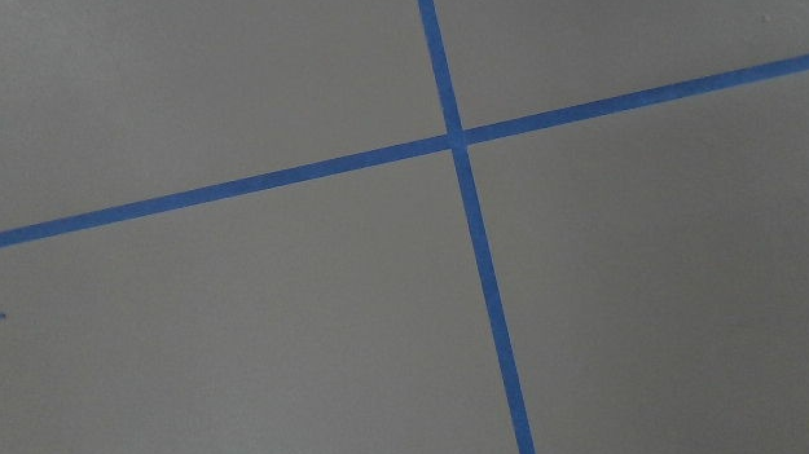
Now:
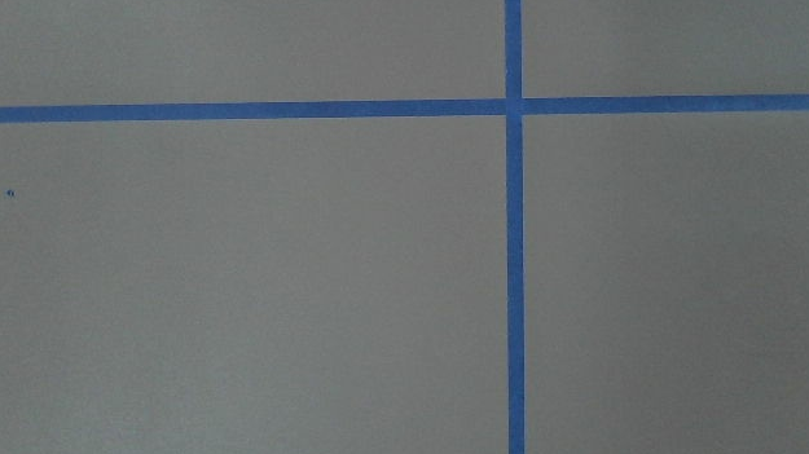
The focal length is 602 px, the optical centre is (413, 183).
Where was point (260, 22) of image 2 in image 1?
[204, 109]
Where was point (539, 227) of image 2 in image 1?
[504, 247]
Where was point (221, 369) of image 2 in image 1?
[232, 444]
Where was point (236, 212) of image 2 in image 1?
[216, 292]
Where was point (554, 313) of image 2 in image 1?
[536, 326]
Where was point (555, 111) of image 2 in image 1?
[497, 136]
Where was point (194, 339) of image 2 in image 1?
[201, 421]
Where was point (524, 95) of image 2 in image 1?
[464, 126]
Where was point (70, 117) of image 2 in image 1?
[44, 234]
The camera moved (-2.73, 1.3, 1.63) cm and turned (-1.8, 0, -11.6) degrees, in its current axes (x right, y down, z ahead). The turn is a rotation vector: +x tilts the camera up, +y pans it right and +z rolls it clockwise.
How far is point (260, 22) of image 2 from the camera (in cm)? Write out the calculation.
Match in image 1: (204, 109)
Lens distortion: small
Corrected for the turn = (204, 109) rotated by (1.8, 0, 11.6) degrees = (224, 49)
Parallax in x = 224 − 260 = -36 px
Pixels from centre = 224 − 413 = -189 px
Depth = (focal length × move right − pixels from centre × move ahead) / parallax = (602 × (-2.73) − (-189) × 1.63) / (-36) = (-1643.46 − (-308.07)) / (-36) = -1335.39 / (-36) = 37.1 cm
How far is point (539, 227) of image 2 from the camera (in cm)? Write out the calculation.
Match in image 1: (504, 247)
Lens distortion: small
Corrected for the turn = (504, 247) rotated by (1.8, 0, 11.6) degrees = (491, 245)
Parallax in x = 491 − 539 = -48 px
Pixels from centre = 491 − 413 = 78 px
Depth = (focal length × move right − pixels from centre × move ahead) / parallax = (602 × (-2.73) − 78 × 1.63) / (-48) = (-1643.46 − 127.14) / (-48) = -1770.6 / (-48) = 36.9 cm
